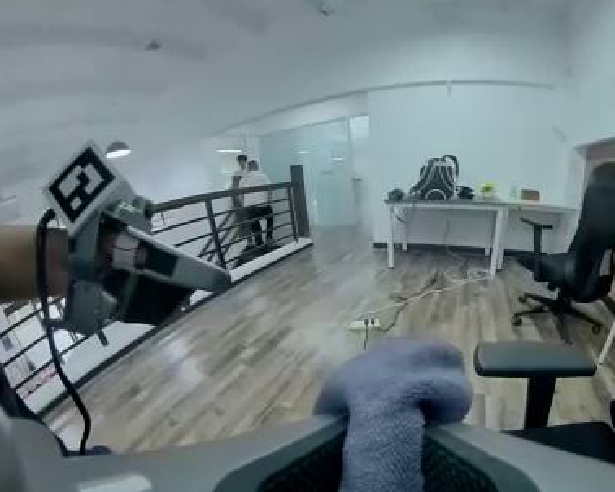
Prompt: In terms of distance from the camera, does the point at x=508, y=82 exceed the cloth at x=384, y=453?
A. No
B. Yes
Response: B.

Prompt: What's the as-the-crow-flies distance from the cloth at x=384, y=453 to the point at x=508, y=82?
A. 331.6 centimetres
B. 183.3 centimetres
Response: A.

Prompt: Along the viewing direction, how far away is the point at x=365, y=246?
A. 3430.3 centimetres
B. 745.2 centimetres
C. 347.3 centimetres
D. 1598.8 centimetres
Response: C.

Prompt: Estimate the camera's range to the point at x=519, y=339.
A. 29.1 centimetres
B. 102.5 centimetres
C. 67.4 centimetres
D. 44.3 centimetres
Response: B.

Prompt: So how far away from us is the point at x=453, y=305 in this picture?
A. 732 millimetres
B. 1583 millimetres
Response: B.

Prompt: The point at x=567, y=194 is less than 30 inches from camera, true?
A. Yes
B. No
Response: B.

